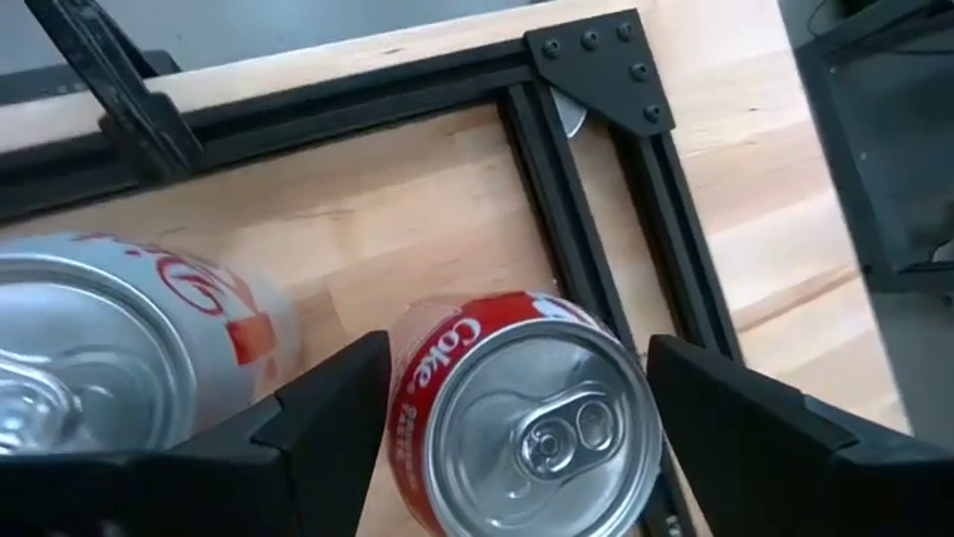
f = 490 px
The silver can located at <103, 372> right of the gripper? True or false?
false
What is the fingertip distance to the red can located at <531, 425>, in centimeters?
1.7
